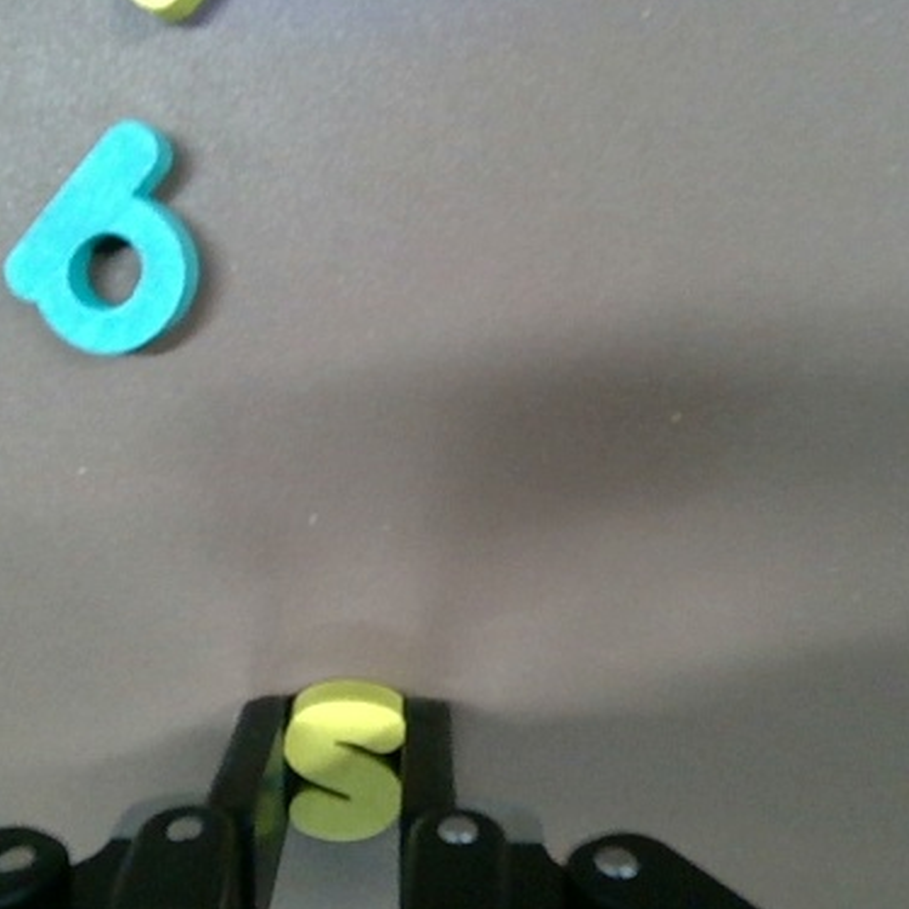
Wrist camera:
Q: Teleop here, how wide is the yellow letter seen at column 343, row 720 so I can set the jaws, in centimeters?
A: ~1.5cm
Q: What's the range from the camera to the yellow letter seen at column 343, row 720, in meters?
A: ~0.149m
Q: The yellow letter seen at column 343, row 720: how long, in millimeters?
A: ~26mm
